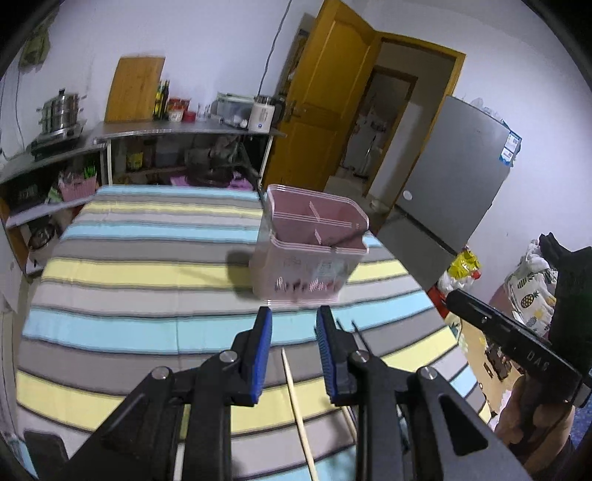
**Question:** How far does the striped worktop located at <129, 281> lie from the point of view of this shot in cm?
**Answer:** roughly 26.9 cm

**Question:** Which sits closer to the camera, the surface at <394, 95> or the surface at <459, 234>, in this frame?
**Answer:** the surface at <459, 234>

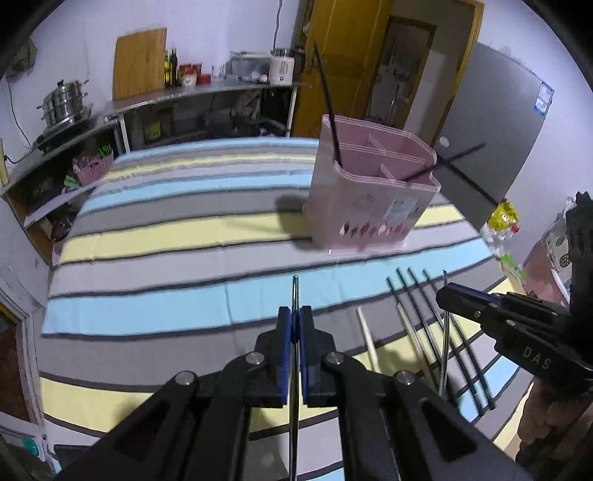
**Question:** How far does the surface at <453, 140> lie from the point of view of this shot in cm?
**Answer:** roughly 87.6 cm

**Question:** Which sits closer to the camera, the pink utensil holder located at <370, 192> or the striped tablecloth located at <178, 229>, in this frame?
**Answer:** the pink utensil holder

